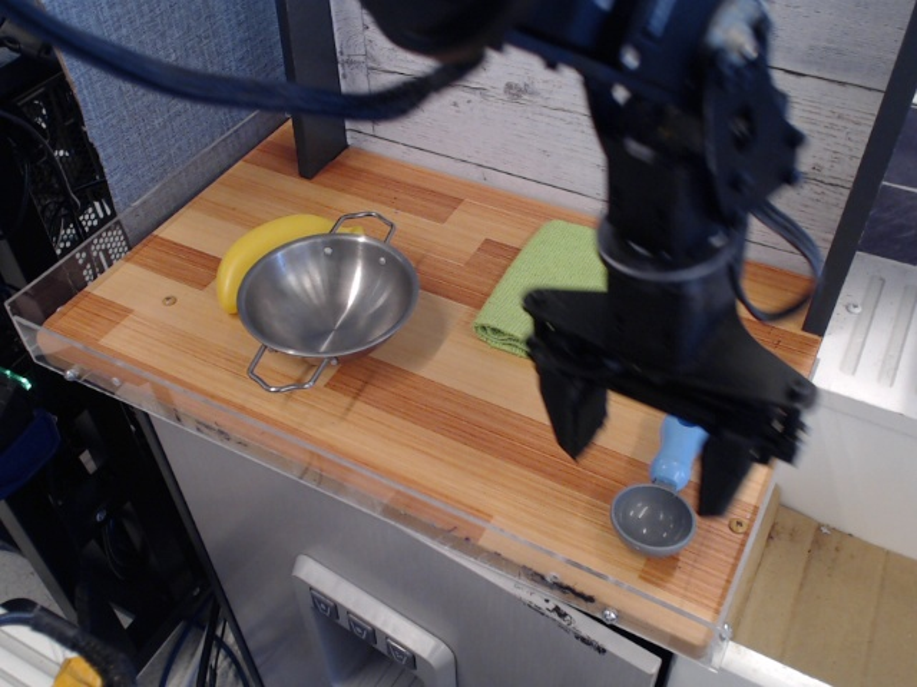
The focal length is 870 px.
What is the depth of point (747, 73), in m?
0.209
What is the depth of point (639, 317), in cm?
27.2
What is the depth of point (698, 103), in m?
0.244
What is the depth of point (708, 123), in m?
0.210
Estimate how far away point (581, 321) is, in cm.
30.0
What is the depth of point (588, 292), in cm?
31.1
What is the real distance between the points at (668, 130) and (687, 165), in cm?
1.5
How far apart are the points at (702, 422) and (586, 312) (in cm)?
5.4
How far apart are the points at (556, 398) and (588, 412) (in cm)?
2.2
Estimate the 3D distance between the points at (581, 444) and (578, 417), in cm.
1.7
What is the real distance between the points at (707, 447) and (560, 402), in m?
0.057
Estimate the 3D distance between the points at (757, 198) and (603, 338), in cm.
7.3
